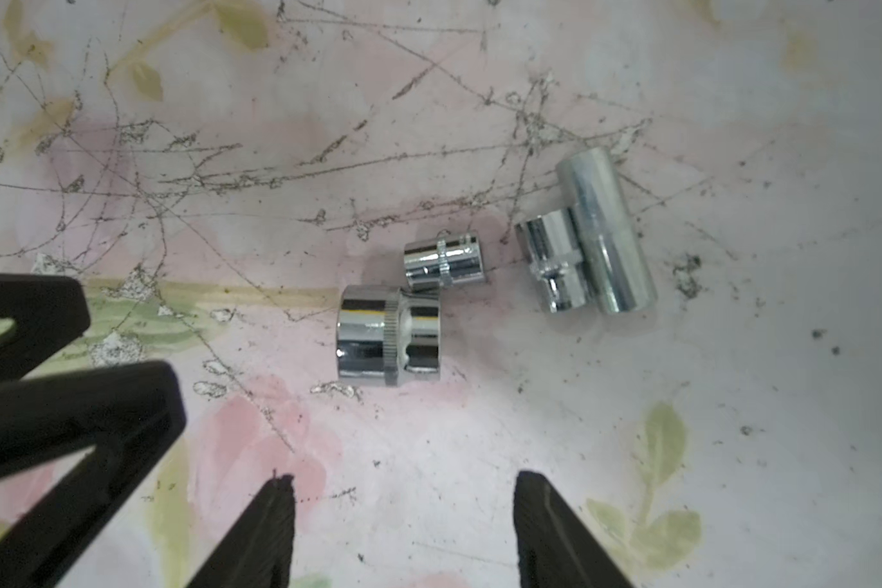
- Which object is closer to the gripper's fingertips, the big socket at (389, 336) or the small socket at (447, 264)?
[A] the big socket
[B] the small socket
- A
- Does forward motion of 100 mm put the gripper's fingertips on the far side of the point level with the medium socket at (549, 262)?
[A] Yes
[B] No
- A
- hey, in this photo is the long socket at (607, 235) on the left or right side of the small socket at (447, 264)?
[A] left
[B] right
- B
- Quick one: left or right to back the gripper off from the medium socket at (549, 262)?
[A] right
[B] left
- B
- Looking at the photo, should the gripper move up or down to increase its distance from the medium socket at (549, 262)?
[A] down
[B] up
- A
